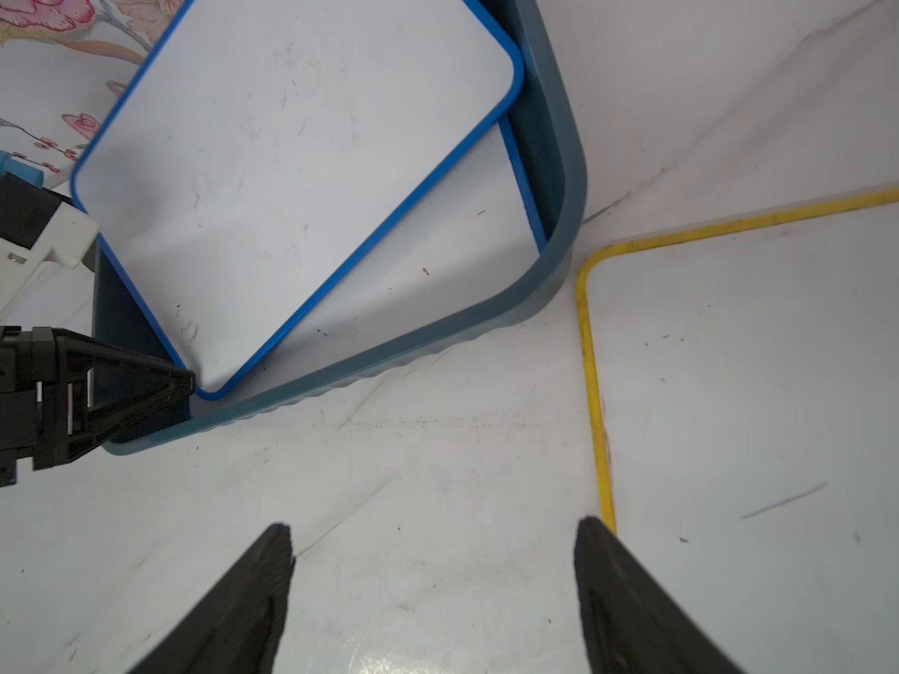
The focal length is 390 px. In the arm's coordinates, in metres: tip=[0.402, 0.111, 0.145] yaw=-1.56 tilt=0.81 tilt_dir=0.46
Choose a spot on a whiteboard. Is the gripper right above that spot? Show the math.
Whiteboard: pixel (295, 117)
Spot straight below the gripper: (532, 492)
Gap right in the image ≈ -0.118 m
Gap up in the image ≈ 0.207 m
Image right, in the arm's axes = (cos(yaw), sin(yaw)) = (cos(-1.56), sin(-1.56)) = (0.011, -1.000)
Image up, in the arm's axes = (-sin(yaw), cos(yaw)) = (1.000, 0.011)
Move = gap right · image right + gap up · image up = -0.118 · (0.011, -1.000) + 0.207 · (1.000, 0.011) = (0.206, 0.120) m
Target = tip + move = (0.402, 0.111) + (0.206, 0.120) = (0.608, 0.231) m
Length of the move = √(0.206² + 0.120²) = 0.238 m
Lined up (within 0.02 m)? 0.238 ≥ 0.02, so no
